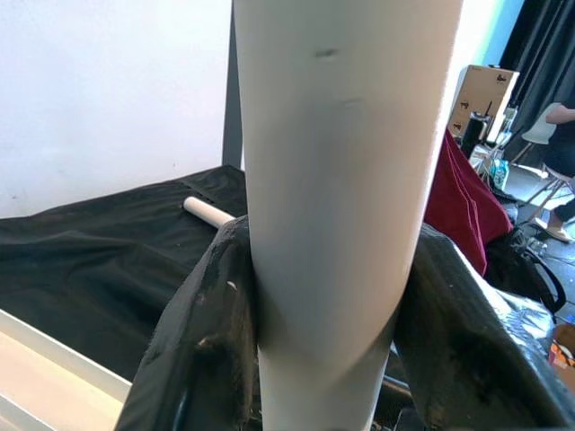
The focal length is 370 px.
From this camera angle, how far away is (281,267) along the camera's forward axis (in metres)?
0.07

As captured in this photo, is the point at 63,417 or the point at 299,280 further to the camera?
the point at 63,417

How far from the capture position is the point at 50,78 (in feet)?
1.89

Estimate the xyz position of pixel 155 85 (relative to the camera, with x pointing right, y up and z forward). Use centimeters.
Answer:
(-27.5, 26.0, 73.6)

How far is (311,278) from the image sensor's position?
0.07 meters

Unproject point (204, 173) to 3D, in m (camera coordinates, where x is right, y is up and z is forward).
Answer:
(-0.199, 0.092, 0.835)

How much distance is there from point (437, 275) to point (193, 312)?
42mm

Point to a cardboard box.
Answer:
(485, 91)

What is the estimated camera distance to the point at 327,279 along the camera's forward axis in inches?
2.55

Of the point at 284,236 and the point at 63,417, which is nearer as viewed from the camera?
the point at 284,236

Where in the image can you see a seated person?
[561,135]

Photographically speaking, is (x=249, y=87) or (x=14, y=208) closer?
(x=249, y=87)

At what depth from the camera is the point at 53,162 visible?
2.068 feet

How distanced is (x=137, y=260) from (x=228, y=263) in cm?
46.3

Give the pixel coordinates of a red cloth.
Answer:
[464,197]

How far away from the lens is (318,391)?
3.03 inches

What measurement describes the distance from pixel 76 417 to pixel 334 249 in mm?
309

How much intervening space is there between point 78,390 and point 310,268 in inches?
12.67

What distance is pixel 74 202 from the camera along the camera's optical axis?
0.67 meters

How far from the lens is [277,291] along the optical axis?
0.07m
